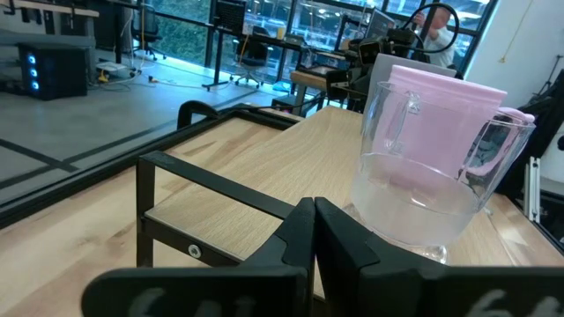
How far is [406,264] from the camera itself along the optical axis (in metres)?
0.06

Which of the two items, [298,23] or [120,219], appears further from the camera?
[298,23]

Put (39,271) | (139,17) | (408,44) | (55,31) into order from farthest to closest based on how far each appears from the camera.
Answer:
(139,17)
(55,31)
(408,44)
(39,271)

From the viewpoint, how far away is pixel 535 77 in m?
3.07

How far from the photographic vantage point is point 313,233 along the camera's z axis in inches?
3.11

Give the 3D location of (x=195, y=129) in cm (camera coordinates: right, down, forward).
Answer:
(-19.4, -7.1, 61.9)

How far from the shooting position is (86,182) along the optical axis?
0.38 m

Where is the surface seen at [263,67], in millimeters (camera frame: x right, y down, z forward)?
(-271, -1241, 3749)

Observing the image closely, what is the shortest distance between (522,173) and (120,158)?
0.86 m

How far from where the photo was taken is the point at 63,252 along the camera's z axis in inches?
11.22

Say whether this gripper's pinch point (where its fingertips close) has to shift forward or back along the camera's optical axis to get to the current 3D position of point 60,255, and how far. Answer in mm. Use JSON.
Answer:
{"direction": "forward", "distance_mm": 170}

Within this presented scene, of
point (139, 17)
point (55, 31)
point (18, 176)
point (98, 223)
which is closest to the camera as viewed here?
point (98, 223)

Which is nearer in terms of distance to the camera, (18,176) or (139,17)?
(18,176)

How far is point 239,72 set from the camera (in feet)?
12.57

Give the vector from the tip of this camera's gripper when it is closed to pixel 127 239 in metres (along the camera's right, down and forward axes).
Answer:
(-0.186, 0.067, 0.207)

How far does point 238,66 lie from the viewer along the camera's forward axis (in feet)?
12.46

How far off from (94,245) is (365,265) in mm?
332

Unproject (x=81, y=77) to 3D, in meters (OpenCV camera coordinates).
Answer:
(-1.896, -0.791, 2.636)

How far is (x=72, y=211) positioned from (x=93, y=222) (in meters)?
0.03

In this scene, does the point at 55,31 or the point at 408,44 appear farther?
the point at 55,31

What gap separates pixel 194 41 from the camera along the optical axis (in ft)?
12.47

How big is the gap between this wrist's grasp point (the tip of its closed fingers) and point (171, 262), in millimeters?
239

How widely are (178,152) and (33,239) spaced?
0.26 meters

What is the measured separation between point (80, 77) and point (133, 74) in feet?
2.88

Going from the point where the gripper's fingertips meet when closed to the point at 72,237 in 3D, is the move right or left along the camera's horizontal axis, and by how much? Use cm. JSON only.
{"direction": "left", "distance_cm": 23.7}

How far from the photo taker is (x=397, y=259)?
6.1 cm

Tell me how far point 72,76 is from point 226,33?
1.76 m
